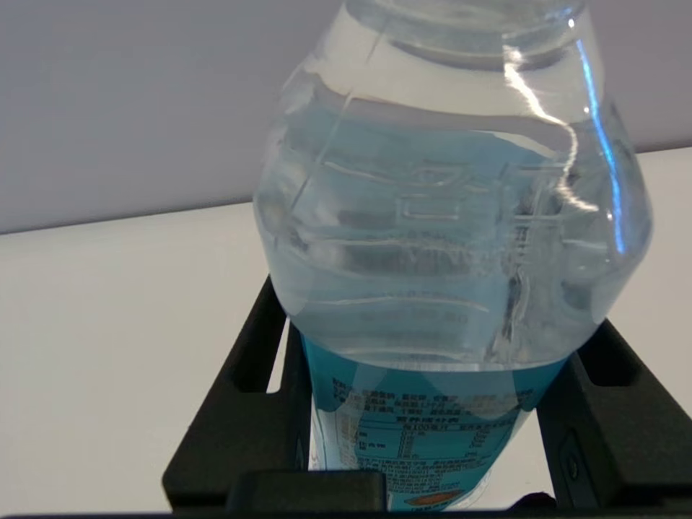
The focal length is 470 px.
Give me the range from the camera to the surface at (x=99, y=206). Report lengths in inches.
~14.6 in.
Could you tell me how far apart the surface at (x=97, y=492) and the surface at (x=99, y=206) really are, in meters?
~0.217 m.
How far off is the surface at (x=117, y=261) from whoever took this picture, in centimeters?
~35.1 cm.
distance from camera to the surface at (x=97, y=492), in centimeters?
~23.3 cm.
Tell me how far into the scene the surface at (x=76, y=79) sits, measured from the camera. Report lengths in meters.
~0.308 m.
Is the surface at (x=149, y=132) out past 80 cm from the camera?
No.
